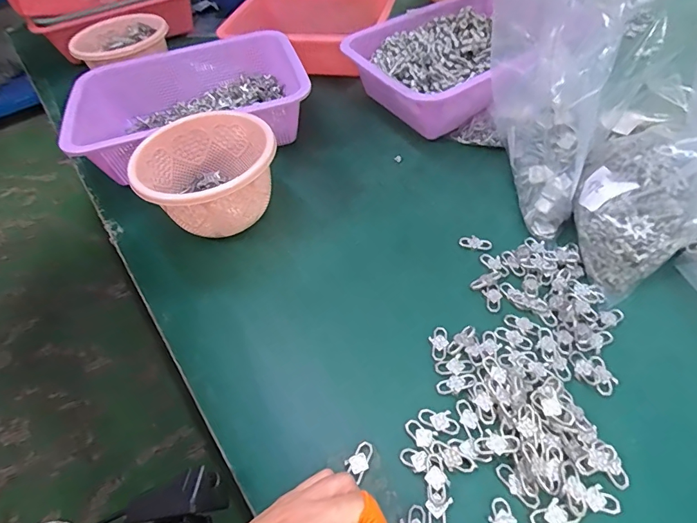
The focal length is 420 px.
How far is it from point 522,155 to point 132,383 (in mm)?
1089

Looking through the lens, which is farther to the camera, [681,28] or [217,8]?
[217,8]

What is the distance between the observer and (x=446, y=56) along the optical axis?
542 millimetres

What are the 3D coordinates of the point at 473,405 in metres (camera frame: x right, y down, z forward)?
(0.097, 0.111, 0.323)

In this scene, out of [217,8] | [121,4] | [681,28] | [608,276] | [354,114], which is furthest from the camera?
[217,8]

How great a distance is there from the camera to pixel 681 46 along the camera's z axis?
16.62 inches

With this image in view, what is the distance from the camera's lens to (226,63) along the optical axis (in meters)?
0.630

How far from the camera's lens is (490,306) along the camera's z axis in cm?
38.2

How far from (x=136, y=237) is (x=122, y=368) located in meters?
0.793

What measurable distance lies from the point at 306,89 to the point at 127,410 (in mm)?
970

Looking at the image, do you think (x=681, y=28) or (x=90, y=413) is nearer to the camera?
(x=681, y=28)

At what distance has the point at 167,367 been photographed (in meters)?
1.122

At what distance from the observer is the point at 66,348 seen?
4.074ft

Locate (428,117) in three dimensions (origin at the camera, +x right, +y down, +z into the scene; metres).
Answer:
(0.096, -0.173, 0.500)

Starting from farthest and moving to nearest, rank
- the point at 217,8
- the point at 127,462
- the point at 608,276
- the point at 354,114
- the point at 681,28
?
the point at 127,462, the point at 217,8, the point at 354,114, the point at 681,28, the point at 608,276

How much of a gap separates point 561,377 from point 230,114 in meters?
0.421

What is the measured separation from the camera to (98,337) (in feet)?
4.019

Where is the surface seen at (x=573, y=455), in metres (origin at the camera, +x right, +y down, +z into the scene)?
(0.157, 0.135, 0.291)

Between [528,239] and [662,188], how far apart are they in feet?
0.391

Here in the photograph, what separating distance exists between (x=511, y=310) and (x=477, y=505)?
0.167 metres

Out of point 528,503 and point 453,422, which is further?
point 453,422

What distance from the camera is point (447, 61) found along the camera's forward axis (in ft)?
1.773

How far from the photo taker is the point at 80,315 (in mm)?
1301
